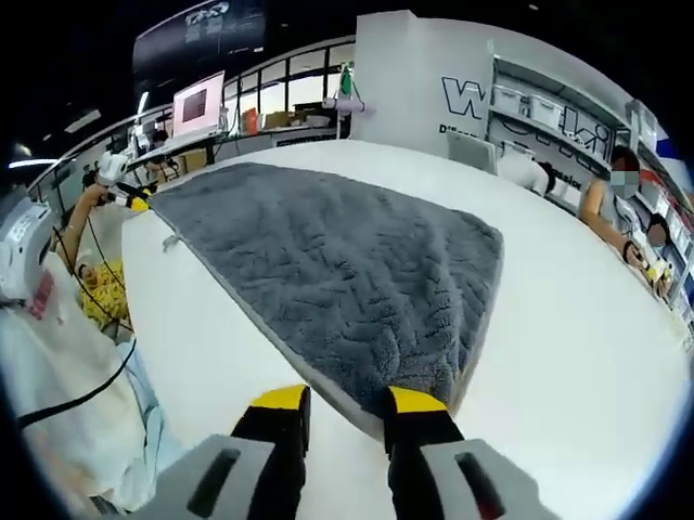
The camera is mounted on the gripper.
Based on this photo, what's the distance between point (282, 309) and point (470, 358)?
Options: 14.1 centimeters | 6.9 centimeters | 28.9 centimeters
14.1 centimeters
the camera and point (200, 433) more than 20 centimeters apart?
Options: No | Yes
No
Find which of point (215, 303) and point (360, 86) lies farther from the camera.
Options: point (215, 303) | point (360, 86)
point (360, 86)
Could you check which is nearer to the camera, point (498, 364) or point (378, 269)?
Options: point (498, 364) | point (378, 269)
point (498, 364)
